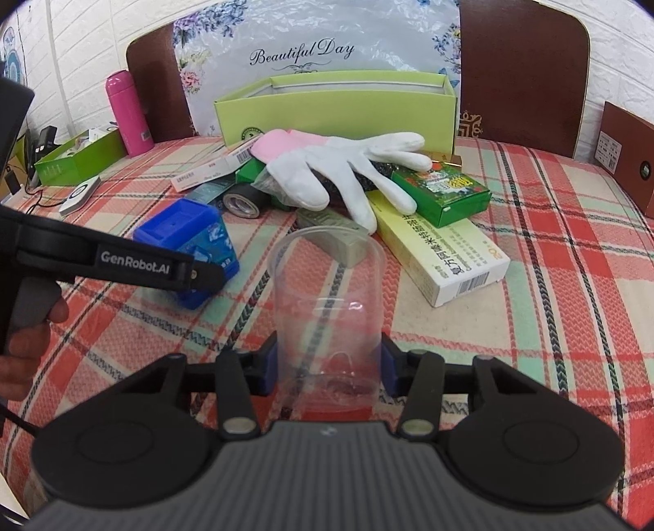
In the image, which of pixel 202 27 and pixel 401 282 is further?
pixel 202 27

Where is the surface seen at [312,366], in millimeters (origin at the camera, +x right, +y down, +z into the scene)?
(-6, 40, 115)

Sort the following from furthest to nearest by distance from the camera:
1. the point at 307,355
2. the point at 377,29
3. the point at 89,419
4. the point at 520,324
the point at 377,29 > the point at 520,324 > the point at 307,355 > the point at 89,419

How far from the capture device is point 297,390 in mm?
114

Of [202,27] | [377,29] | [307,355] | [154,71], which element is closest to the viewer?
[307,355]

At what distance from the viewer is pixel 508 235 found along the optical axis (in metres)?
0.230

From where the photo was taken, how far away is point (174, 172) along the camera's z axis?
1.282 ft

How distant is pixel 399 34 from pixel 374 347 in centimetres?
42.4

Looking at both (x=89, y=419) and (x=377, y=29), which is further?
(x=377, y=29)

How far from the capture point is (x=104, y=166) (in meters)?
0.498

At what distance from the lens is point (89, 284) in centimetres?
23.3

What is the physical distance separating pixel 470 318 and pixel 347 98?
236 mm

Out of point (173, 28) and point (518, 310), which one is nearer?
point (518, 310)

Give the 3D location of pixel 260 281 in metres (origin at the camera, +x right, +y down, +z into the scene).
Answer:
(-0.048, 0.012, 0.214)

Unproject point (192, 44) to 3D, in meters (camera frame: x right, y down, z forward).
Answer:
(-0.242, -0.394, 0.398)

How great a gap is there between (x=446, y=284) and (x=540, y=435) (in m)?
0.135

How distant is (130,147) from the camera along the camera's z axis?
515mm

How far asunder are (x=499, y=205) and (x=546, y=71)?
0.877ft

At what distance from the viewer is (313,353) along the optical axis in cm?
11.5

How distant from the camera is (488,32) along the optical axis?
0.932ft

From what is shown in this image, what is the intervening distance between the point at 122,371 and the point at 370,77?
0.457 m

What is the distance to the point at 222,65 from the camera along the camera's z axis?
0.420 m

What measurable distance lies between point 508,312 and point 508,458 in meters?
0.160
